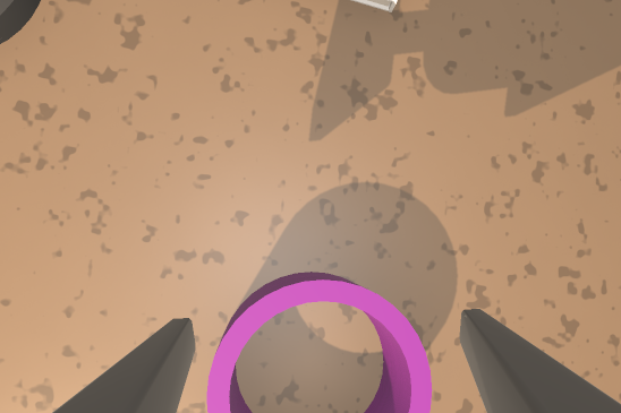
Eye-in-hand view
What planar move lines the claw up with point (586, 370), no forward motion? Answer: right by 5.7 inches and down by 3.3 inches
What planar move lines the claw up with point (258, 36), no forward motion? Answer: left by 1.3 inches and up by 3.4 inches
